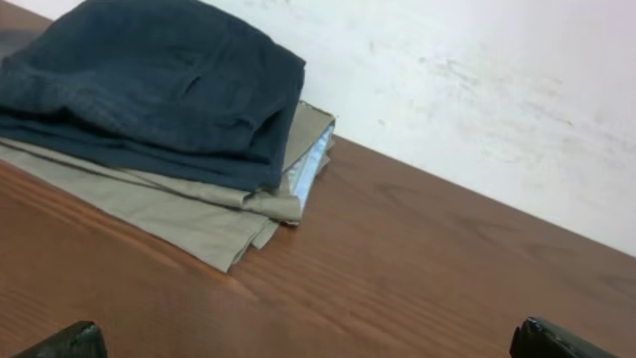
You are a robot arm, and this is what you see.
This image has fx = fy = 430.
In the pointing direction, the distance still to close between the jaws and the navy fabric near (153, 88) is 13.4 in.
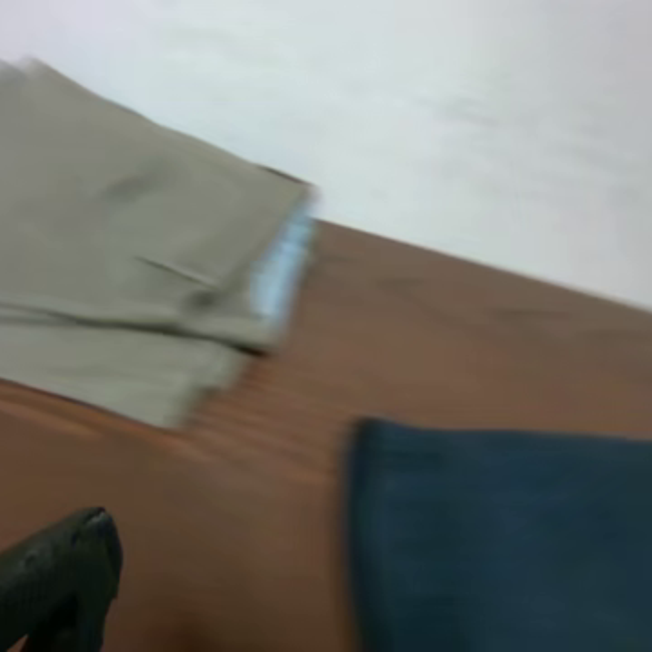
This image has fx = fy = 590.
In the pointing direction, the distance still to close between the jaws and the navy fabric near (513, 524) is 6.6 in.
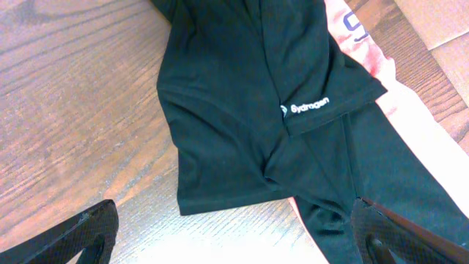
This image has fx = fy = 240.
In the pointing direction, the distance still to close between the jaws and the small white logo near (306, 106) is 8.6 in.
